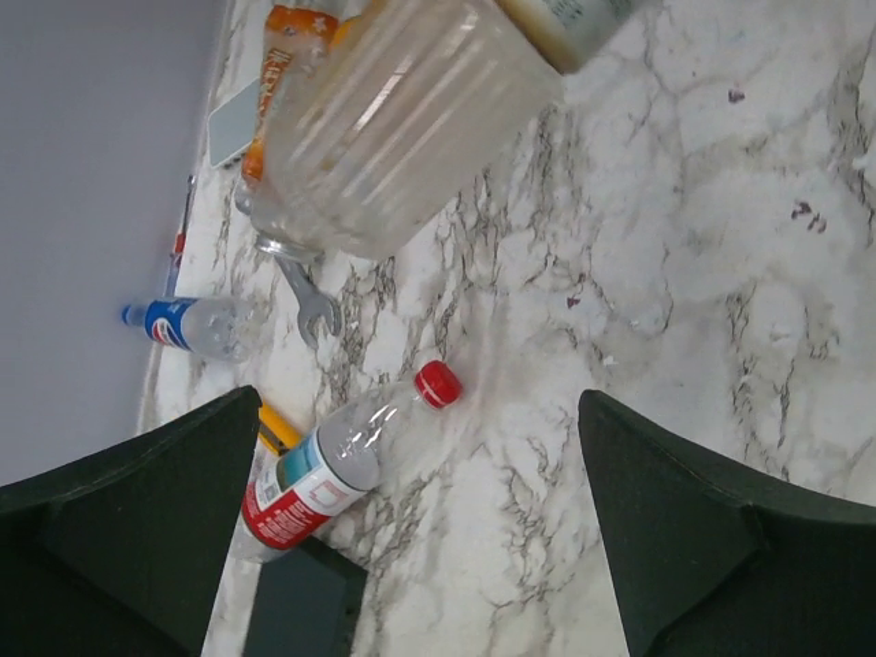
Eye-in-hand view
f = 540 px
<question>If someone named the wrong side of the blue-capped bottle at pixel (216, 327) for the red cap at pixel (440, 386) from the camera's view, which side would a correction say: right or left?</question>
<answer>Right.</answer>
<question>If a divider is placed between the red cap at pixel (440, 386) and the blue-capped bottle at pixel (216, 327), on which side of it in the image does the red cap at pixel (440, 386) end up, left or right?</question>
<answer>Right.</answer>
